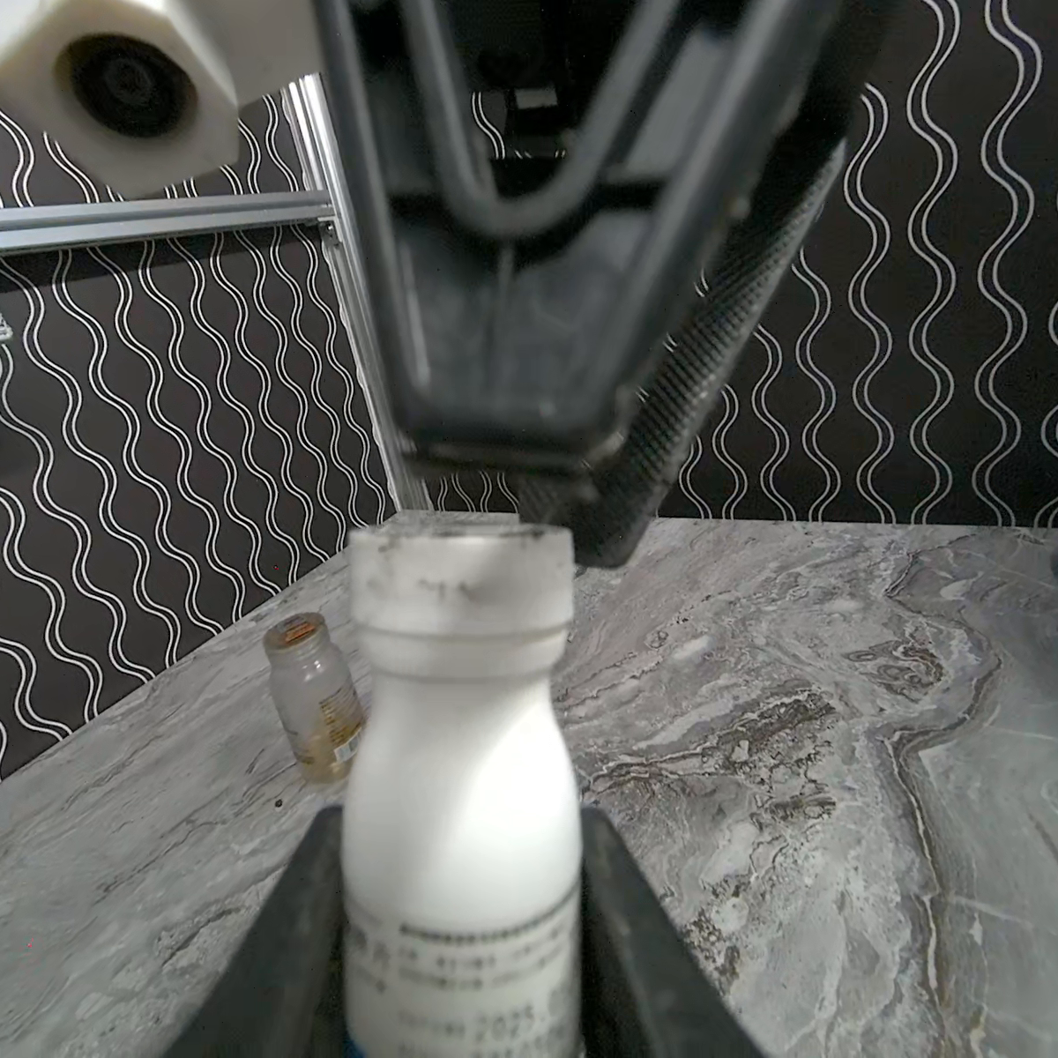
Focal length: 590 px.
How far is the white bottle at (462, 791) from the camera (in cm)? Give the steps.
Real size ≈ 3.0 cm
Edge pixels: (347, 791), (577, 791)
Apparent size = 577 - 347 = 230 px
Distance from the camera = focal length * real size / apparent size = 590 * 3.0 / 230 = 7.7 cm
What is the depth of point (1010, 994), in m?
0.209
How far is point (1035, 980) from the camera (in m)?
0.211
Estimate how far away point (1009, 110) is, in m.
0.401
